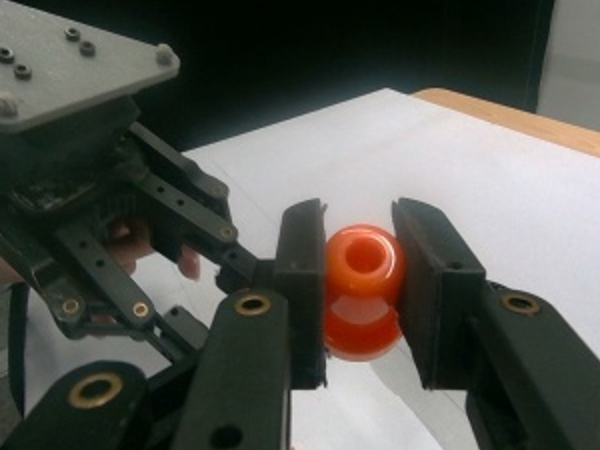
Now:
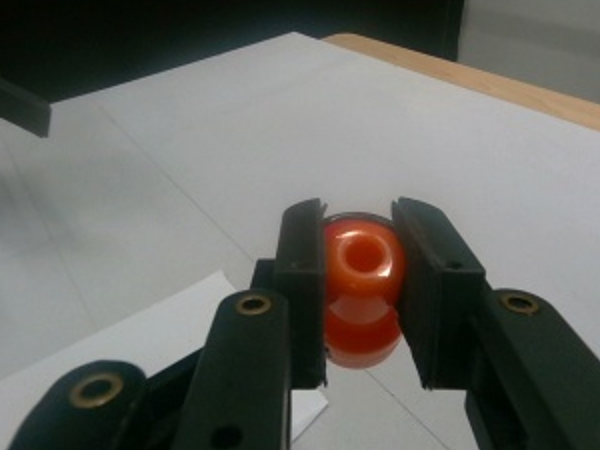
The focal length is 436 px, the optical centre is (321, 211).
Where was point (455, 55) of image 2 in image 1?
[535, 106]
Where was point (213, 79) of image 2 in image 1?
[312, 134]
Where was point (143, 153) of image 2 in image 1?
[254, 204]
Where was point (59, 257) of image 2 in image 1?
[187, 300]
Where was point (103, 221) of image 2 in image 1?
hidden
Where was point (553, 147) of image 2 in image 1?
out of view
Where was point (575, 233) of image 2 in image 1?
out of view
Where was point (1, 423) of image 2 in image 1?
out of view
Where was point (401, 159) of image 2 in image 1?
[506, 220]
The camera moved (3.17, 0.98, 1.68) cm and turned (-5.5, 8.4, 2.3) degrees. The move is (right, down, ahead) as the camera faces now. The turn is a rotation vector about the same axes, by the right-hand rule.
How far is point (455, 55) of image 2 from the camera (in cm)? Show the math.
Match in image 1: (535, 106)
Lens distortion: small
Corrected for the turn = (535, 106) rotated by (5.5, -8.4, -2.3) degrees = (460, 61)
Disparity in y = 61 - 55 = 6 px, too small to triangulate
Depth by eye ≈ 167.5 cm
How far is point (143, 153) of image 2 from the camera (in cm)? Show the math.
Match in image 1: (254, 204)
Lens distortion: small
Corrected for the turn = (254, 204) rotated by (5.5, -8.4, -2.3) degrees = (185, 165)
Disparity in x = 185 - 143 = 42 px
Pixels from centre = 185 - 321 = -136 px
Depth = (focal length · move right - pixels from centre · move ahead) / disparity = (436 · 3.17 - (-136) · 1.68) / 42 = (1382.12 - (-228.48)) / 42 = 1610.6 / 42 = 38.3 cm
